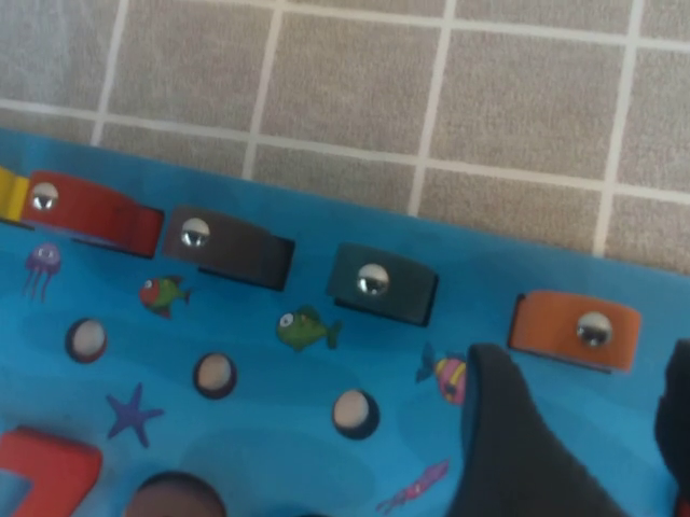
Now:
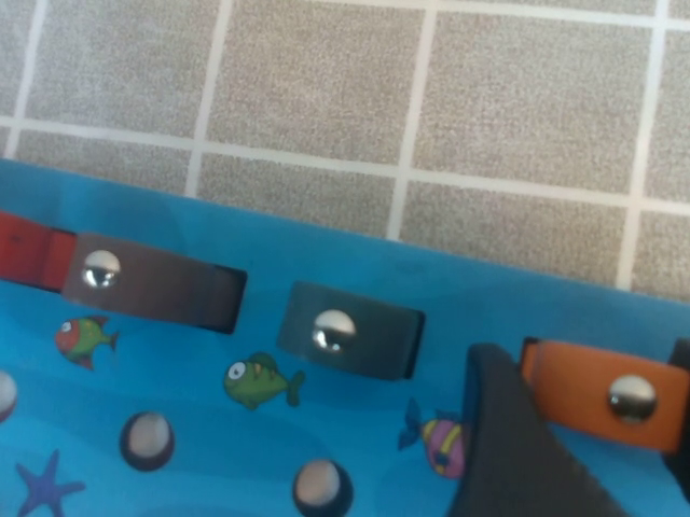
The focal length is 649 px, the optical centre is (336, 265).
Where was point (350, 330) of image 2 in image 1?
[385, 279]
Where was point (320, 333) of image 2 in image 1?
[362, 281]
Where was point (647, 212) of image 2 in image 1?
[618, 195]
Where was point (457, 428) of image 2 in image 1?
[463, 365]
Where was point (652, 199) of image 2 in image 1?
[623, 185]
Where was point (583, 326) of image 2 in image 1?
[565, 285]
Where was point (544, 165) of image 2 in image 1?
[537, 156]
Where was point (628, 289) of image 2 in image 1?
[601, 257]
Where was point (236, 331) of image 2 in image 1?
[286, 288]
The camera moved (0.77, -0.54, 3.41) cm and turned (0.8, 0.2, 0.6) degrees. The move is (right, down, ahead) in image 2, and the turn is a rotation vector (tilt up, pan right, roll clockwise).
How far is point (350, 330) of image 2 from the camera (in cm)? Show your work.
In image 1: (385, 279)
Lens distortion: small
With the camera's turn undone = (385, 279) rotated by (-0.8, -0.2, -0.6) degrees = (383, 288)
Disparity in y = 288 − 330 = -42 px
Pixels from centre = 288 − 265 = 23 px
Depth = (focal length × move down − pixels from centre × move ahead) ÷ disparity = (649 × (-0.54) − 23 × 3.41) ÷ (-42) = (-350.46 − 78.43) ÷ (-42) = -428.89 ÷ (-42) = 10.2 cm
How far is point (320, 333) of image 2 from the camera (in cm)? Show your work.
In image 1: (362, 281)
Lens distortion: small
With the camera's turn undone = (362, 281) rotated by (-0.8, -0.2, -0.6) degrees = (360, 290)
Disparity in y = 290 − 333 = -43 px
Pixels from centre = 290 − 265 = 25 px
Depth = (focal length × move down − pixels from centre × move ahead) ÷ disparity = (649 × (-0.54) − 25 × 3.41) ÷ (-43) = (-350.46 − 85.25) ÷ (-43) = -435.71 ÷ (-43) = 10.1 cm
